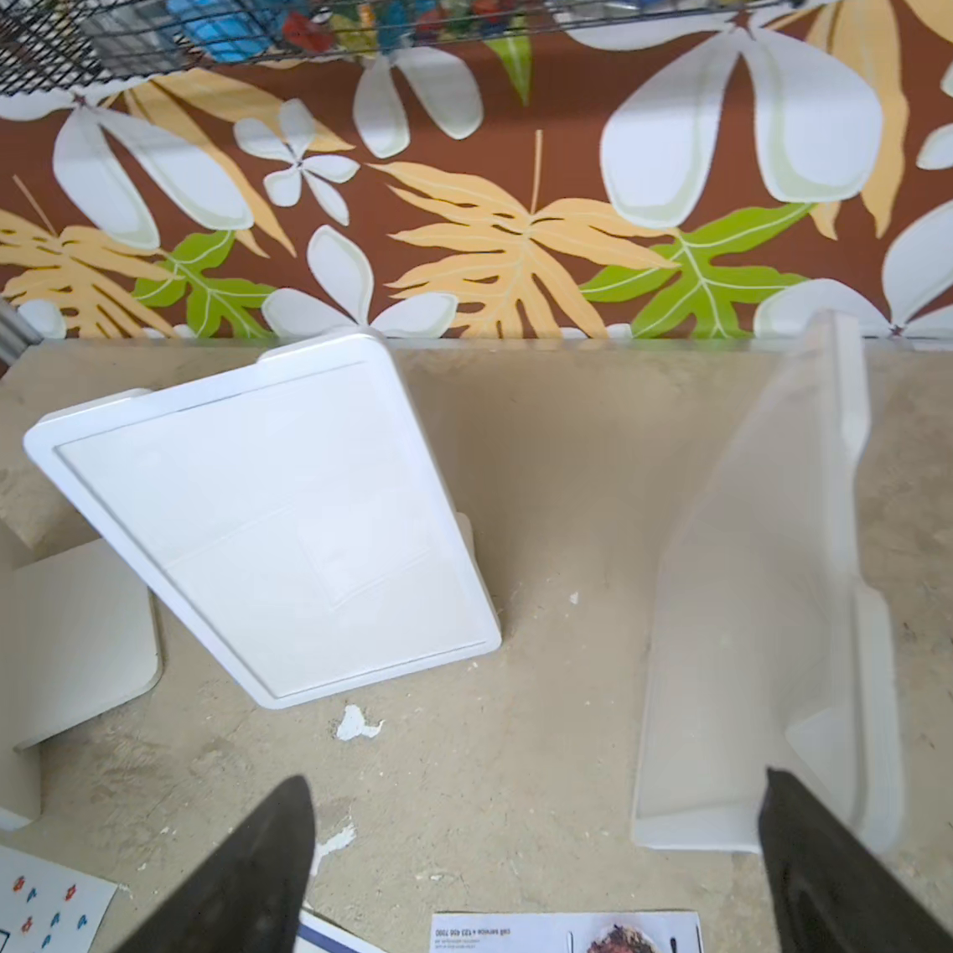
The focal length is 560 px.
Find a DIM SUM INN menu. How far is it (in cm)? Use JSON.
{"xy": [645, 948], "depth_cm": 28.7}
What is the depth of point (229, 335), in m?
0.651
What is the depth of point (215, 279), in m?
0.586
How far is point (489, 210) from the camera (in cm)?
46.9
